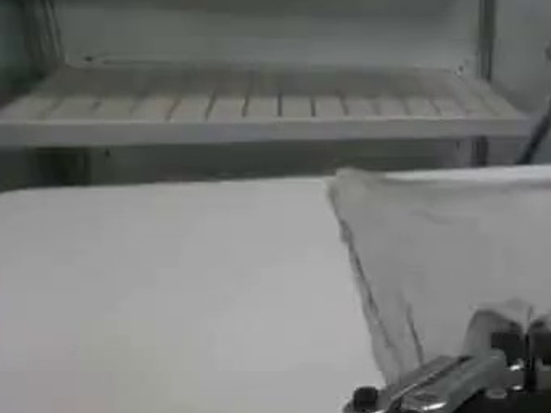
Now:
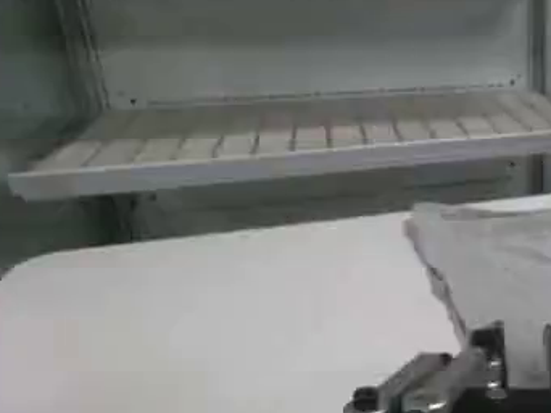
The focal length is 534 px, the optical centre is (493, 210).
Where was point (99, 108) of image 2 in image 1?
[53, 64]
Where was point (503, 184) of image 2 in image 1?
[443, 162]
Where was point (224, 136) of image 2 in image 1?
[179, 99]
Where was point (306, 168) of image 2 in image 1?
[256, 135]
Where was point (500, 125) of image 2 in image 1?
[443, 107]
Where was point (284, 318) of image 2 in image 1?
[216, 251]
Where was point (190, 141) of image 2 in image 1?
[145, 101]
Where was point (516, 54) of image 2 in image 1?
[466, 41]
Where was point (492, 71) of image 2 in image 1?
[442, 56]
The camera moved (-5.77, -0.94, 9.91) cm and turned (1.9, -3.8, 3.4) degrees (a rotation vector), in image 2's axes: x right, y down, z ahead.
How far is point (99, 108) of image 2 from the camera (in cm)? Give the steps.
Same point in image 1: (53, 64)
Lens distortion: small
With the camera's turn undone = (53, 64) rotated by (-1.9, 3.8, -3.4) degrees = (106, 113)
Shift in x = 106 - 99 = 7 px, too small to triangulate
Depth by eye ≈ 102.1 cm
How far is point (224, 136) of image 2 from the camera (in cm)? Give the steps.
Same point in image 1: (179, 99)
Lens distortion: small
With the camera's turn undone = (179, 99) rotated by (-1.9, 3.8, -3.4) degrees = (221, 138)
Shift in x = 221 - 224 = -3 px, too small to triangulate
Depth by eye ≈ 90.4 cm
